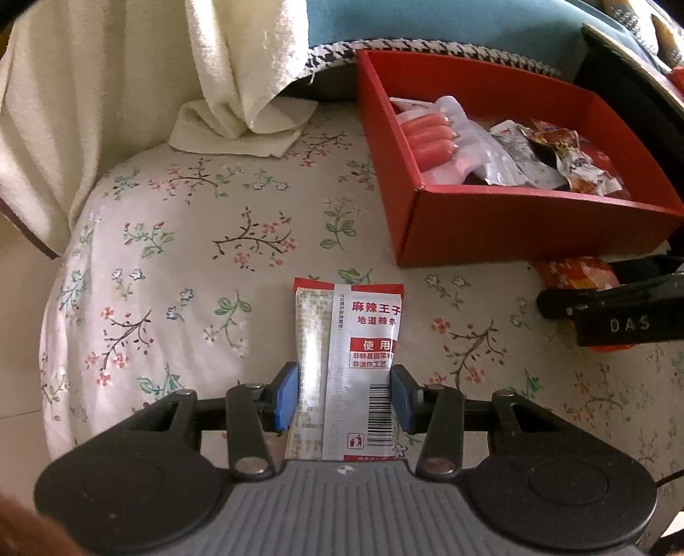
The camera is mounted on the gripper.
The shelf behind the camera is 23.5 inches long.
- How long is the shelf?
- 23.5 inches
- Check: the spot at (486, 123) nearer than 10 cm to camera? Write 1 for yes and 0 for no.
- 0
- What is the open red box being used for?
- holding packaged items
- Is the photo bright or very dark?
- fairly bright
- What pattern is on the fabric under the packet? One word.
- floral
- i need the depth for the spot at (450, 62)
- ~22 cm.
